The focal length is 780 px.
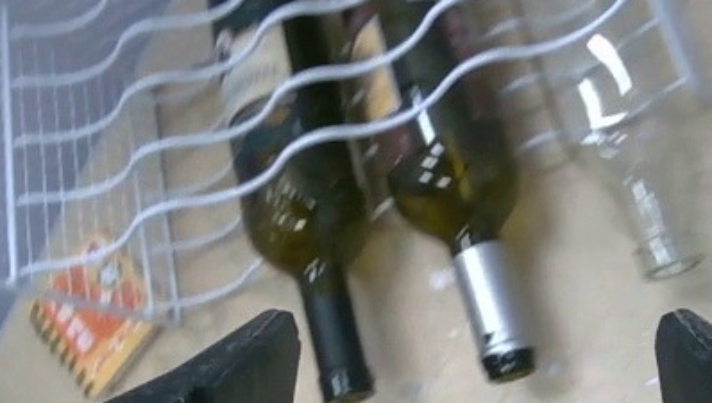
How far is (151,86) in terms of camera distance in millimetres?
636

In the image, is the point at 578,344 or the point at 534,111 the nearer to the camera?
the point at 578,344

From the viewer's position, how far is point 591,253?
0.419 metres

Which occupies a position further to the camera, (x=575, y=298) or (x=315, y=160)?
(x=315, y=160)

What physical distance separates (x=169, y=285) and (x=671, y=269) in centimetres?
34.6

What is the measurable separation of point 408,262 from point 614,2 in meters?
0.195

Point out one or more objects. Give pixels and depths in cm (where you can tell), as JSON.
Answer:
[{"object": "dark wine bottle", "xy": [290, 178], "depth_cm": 44.7}, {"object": "clear bottle", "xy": [616, 128]}]

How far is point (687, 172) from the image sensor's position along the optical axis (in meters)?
0.405

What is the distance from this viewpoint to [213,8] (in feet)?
1.718

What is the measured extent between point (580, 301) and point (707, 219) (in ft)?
0.268

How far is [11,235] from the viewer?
18.23 inches

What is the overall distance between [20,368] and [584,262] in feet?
1.398

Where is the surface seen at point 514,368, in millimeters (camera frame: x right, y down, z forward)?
(79, 82, 374)

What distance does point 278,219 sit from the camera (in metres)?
0.448

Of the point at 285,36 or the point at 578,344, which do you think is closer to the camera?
the point at 578,344

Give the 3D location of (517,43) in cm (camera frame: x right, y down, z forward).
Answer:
(10.1, -9.7, 47.6)

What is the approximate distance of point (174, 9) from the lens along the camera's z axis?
660 millimetres

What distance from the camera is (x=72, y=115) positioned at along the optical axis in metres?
0.650
